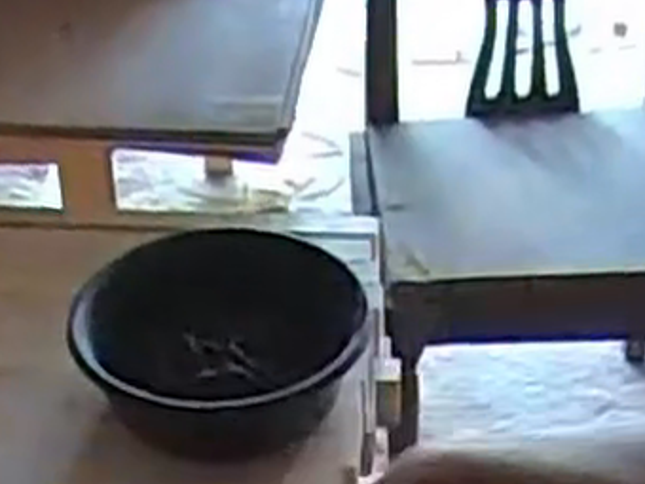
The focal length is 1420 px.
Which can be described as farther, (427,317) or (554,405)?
(554,405)

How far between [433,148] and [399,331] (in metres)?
0.333

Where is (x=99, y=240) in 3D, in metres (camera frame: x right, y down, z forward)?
(-0.227, -0.002, 1.433)

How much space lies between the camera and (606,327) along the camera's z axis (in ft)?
6.050

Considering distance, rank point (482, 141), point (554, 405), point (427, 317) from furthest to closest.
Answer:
point (554, 405) → point (482, 141) → point (427, 317)

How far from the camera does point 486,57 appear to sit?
2080 mm

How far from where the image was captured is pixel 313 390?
110.0 cm

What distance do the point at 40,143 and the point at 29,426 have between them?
0.452 metres

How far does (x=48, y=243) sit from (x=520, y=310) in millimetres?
648

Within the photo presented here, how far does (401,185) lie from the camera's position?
1943mm

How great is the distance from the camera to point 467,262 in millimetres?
1739

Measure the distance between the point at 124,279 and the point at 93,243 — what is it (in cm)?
25.1

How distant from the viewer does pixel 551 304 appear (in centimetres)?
180.9

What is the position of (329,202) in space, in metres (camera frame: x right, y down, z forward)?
(0.012, -0.081, 2.942)

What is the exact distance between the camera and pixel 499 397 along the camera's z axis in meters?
2.332

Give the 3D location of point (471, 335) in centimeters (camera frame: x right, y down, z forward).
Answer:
(18.6, 11.8, 179.8)

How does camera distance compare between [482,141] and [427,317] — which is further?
[482,141]

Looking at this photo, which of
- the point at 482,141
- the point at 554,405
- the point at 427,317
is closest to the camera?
the point at 427,317

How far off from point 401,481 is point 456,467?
0.014 m

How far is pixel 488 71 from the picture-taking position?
6.949 ft

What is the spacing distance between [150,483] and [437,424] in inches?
47.78

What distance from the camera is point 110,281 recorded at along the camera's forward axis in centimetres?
118.7
